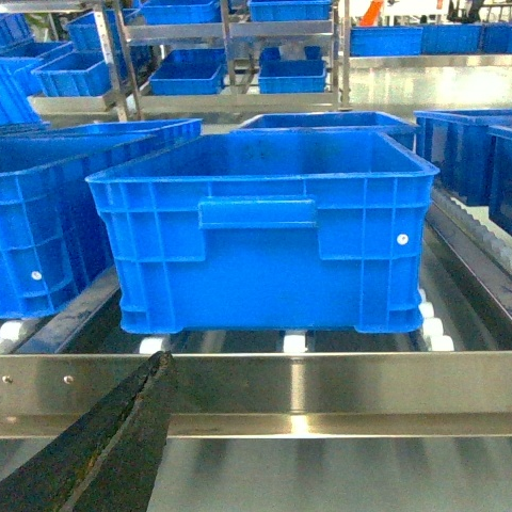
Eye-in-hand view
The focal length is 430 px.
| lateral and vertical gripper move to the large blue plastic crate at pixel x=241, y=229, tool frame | 0.072 m left and 0.096 m down |
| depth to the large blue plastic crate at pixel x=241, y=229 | 0.388 m |
